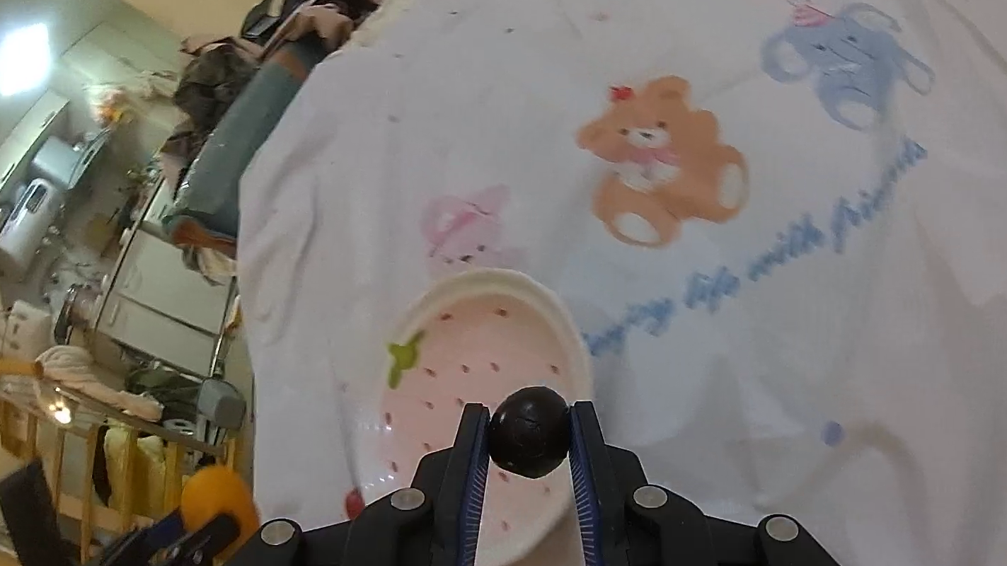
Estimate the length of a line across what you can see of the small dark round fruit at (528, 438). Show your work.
Real size ≈ 2.5 cm
Edge pixels: (519, 475), (542, 386)
Size in the image = √((542 − 519)² + (475 − 386)²) = 92 px
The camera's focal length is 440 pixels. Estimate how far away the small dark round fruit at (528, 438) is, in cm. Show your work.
Depth = focal length × real size / size in the image = 440 × 2.5 / 92 = 12.0 cm
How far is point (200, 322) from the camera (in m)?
2.046
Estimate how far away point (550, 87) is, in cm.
35.4
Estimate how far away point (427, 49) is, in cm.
51.8
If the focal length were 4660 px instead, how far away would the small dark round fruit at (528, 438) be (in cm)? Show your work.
Depth = focal length × real size / size in the image = 4660 × 2.5 / 92 = 126.6 cm
